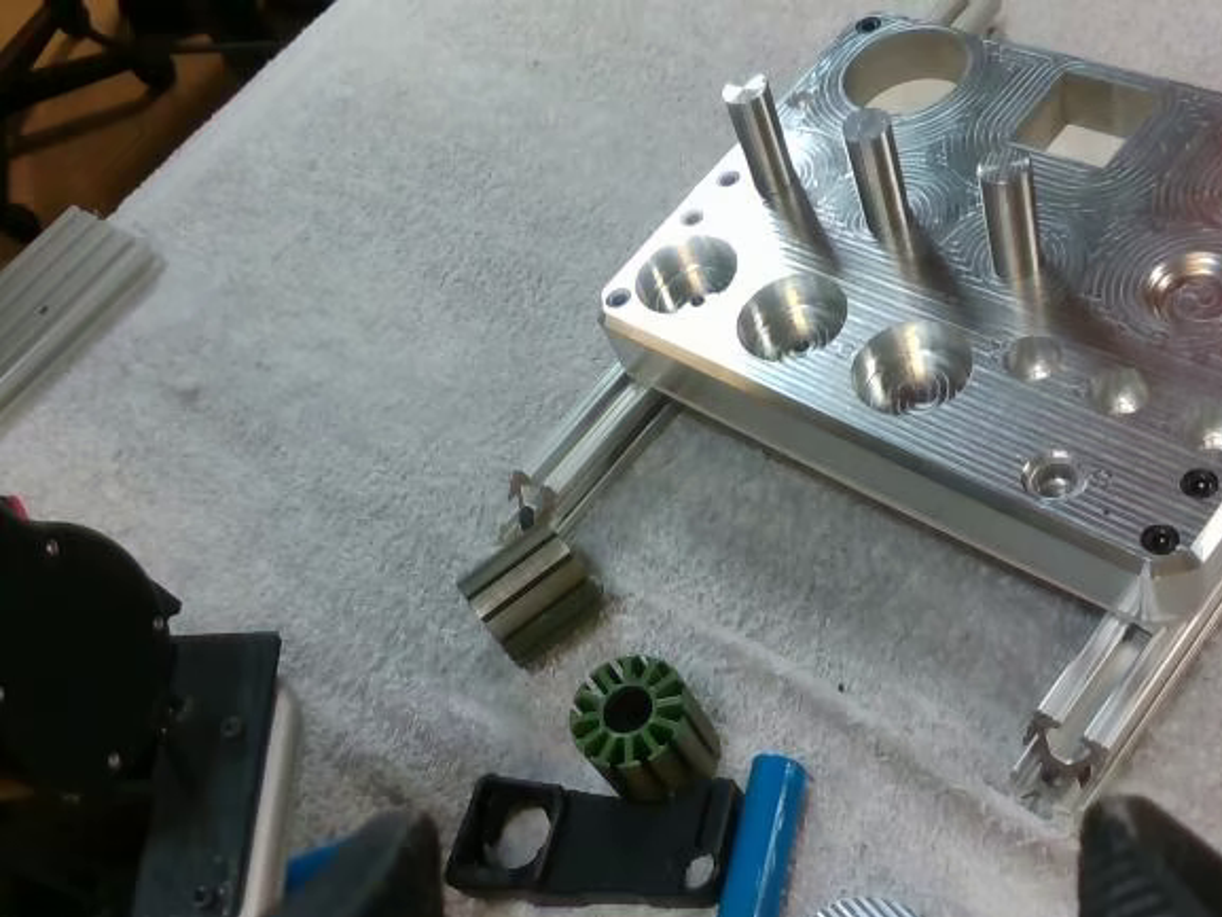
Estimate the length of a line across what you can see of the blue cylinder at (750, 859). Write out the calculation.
Real size ≈ 1.8 cm
Endpoints: (730, 855), (788, 868)
Apparent size = √((788 - 730)² + (868 - 855)²) = 59 px
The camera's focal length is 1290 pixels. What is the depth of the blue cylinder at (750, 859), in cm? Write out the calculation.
Distance = focal length × real size / apparent size = 1290 × 1.8 / 59 = 39.4 cm
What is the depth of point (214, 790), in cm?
33.3
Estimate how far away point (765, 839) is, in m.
0.402
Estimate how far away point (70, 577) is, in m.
0.311
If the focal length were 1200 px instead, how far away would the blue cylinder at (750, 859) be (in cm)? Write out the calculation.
Distance = focal length × real size / apparent size = 1200 × 1.8 / 59 = 36.6 cm
